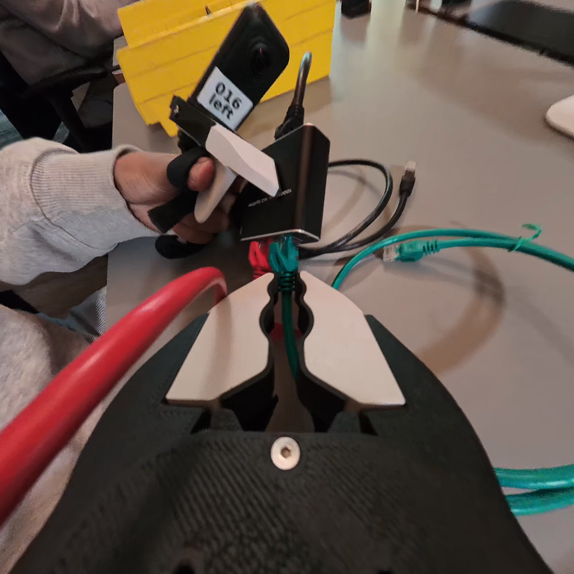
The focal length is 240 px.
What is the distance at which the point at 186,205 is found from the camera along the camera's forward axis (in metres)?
0.177

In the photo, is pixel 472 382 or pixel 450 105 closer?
pixel 472 382

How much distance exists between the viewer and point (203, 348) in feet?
0.260

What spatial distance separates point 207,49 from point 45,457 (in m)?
0.411

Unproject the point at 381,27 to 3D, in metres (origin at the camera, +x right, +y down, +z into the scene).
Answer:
(0.167, -0.459, 0.427)

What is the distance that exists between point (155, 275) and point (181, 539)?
0.779 ft

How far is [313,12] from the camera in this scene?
302 millimetres

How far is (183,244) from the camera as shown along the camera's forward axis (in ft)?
0.750

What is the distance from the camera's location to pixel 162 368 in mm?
72

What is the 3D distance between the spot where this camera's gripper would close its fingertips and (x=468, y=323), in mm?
135

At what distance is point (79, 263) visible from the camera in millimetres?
259

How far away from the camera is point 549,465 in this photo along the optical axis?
12.8 centimetres

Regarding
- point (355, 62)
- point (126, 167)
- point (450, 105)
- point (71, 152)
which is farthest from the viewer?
point (355, 62)

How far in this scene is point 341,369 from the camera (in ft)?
0.241

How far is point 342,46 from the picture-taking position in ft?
1.370

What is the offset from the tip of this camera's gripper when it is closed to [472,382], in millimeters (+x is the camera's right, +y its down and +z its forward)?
(118, 67, 7)

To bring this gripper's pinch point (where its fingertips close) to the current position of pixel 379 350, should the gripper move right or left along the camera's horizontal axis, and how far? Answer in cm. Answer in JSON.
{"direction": "right", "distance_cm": 3.1}

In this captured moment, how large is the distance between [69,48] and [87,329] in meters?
0.858

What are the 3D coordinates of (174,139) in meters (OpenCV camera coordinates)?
(-0.169, -0.222, 0.362)

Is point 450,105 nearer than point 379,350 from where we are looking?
No

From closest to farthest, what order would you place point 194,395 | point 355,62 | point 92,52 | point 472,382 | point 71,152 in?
point 194,395
point 472,382
point 71,152
point 355,62
point 92,52

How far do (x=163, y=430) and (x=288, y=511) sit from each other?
0.034m

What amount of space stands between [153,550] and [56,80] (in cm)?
105.1

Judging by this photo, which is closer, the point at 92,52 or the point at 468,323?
the point at 468,323

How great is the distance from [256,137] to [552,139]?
32.1cm

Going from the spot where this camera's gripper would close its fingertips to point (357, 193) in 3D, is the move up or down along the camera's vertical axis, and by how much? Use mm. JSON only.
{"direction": "up", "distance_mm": 89}

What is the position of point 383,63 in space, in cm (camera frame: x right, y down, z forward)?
(14.7, -34.0, 36.6)
